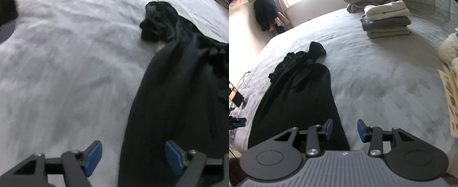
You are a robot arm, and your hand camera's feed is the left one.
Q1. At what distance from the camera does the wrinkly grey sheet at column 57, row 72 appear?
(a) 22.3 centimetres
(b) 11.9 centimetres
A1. a

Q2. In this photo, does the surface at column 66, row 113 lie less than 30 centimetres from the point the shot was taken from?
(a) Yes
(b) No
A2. a

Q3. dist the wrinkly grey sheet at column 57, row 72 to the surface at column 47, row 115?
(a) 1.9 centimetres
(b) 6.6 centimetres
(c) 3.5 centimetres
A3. b

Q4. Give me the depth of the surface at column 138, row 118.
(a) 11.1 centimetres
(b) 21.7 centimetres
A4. b

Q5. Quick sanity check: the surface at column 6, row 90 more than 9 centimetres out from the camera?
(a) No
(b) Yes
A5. b

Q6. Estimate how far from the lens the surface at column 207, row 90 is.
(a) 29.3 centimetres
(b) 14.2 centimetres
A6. a

